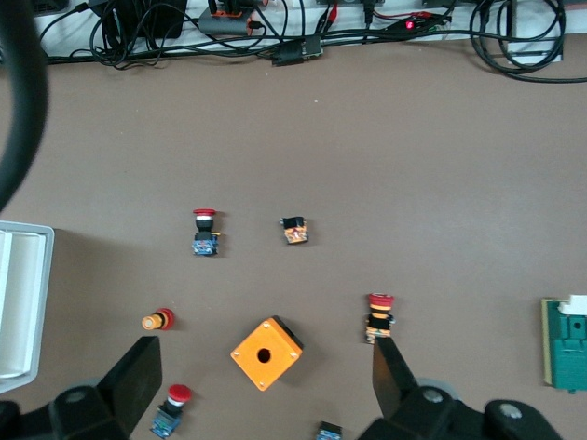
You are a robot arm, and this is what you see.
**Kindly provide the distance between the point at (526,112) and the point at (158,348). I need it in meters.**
0.631

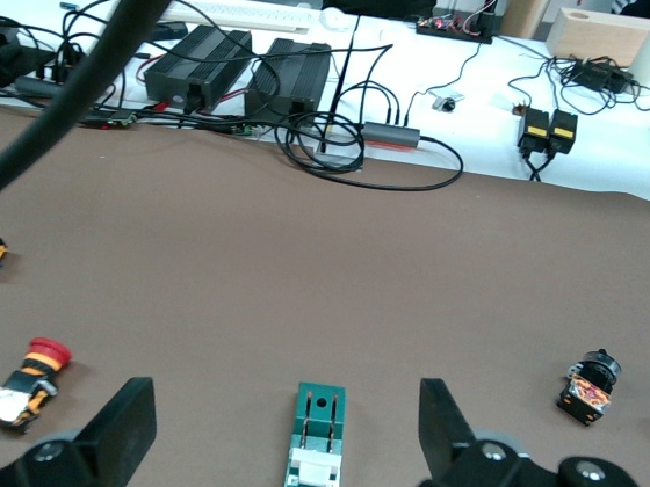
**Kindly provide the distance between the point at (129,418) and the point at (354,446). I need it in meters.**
0.308

